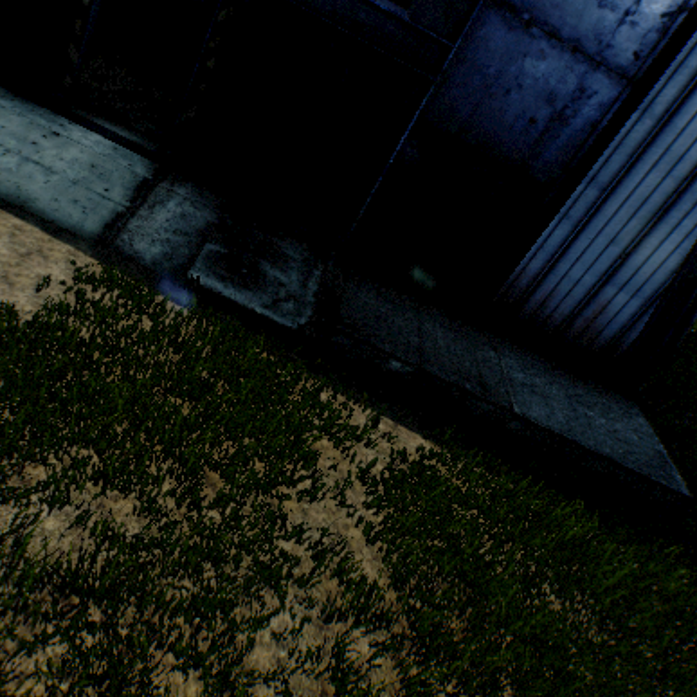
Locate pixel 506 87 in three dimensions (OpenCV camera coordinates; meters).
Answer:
(3.23, -5.41, 11.52)

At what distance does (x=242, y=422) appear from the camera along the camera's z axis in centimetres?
856

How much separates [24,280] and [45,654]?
220 inches

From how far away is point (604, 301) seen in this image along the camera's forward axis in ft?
46.4

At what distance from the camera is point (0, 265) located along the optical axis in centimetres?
873

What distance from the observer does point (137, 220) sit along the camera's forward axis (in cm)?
1106

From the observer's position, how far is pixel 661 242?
43.4ft

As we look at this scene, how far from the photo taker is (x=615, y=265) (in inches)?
535

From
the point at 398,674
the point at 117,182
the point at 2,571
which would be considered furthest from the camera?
the point at 117,182

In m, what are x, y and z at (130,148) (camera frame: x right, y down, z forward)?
(-4.94, -4.53, 12.30)

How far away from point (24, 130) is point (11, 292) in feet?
15.3

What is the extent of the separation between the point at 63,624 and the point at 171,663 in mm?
1119

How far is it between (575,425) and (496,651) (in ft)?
19.8

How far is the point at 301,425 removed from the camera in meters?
9.13

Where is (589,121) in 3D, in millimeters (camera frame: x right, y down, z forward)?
(4985, -4765, 11821)

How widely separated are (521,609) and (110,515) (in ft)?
17.9

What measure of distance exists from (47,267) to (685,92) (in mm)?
12539

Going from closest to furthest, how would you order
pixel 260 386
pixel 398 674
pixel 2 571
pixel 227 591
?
1. pixel 2 571
2. pixel 227 591
3. pixel 398 674
4. pixel 260 386

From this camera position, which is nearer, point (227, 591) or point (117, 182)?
point (227, 591)

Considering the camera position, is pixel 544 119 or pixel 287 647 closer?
pixel 287 647

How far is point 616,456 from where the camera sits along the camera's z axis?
1249 cm

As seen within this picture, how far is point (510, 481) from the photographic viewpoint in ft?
35.2

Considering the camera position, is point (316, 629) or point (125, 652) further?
point (316, 629)
